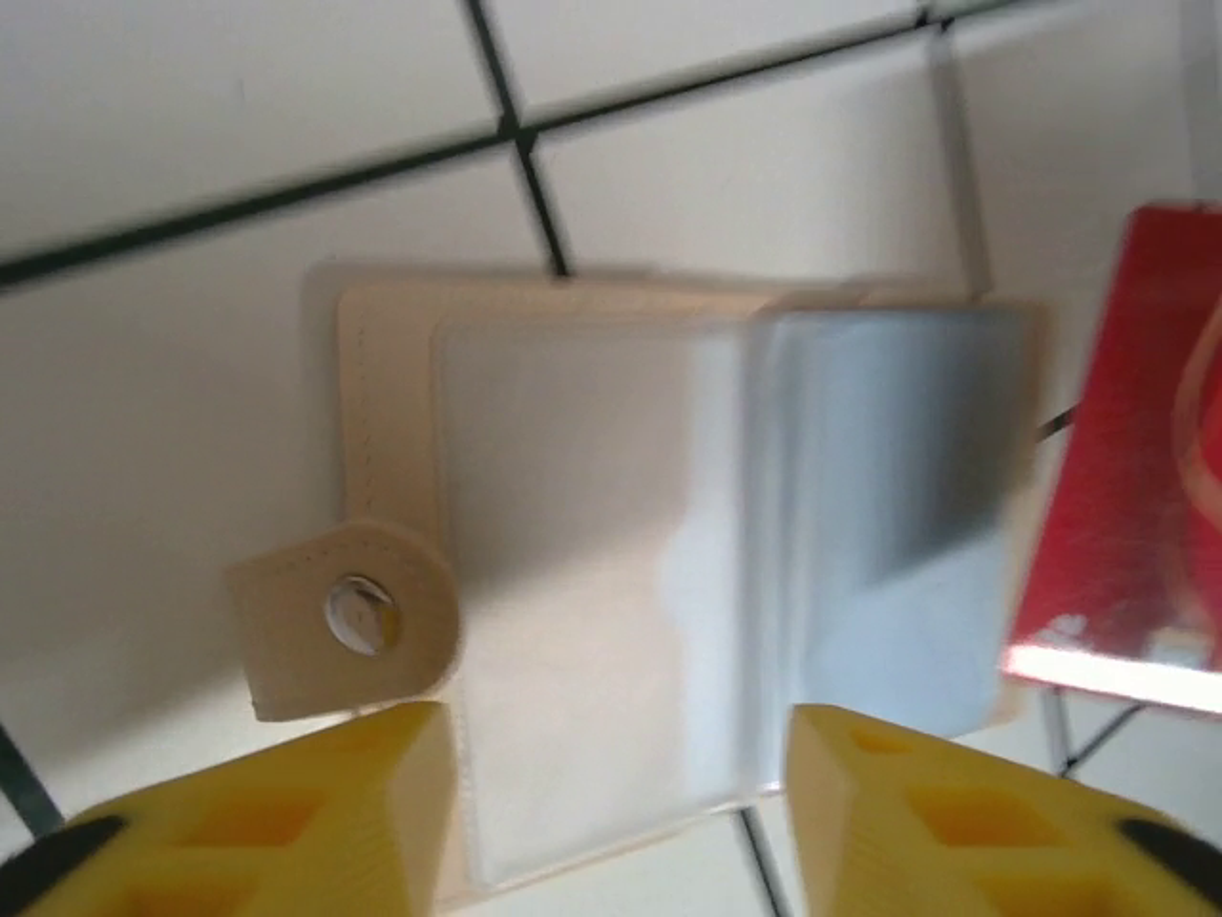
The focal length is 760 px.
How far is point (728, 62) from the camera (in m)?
0.136
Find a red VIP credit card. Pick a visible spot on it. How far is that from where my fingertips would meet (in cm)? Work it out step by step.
Where the fingertips would meet: pixel (618, 738), depth: about 9.4 cm
Red VIP credit card: pixel (1121, 600), depth: about 12.8 cm
Forward = object depth - fingertip depth = 12.8 - 9.4 = 3.4 cm
Right of the fingertips: about 8.7 cm
Down from the fingertips: about -1.1 cm
Distance = sqrt(forward^2 + right^2 + down^2) = sqrt(3.4^2 + 8.7^2 + (-1.1)^2) = 9.4 cm
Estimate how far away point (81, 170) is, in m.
0.095
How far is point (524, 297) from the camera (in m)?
0.124
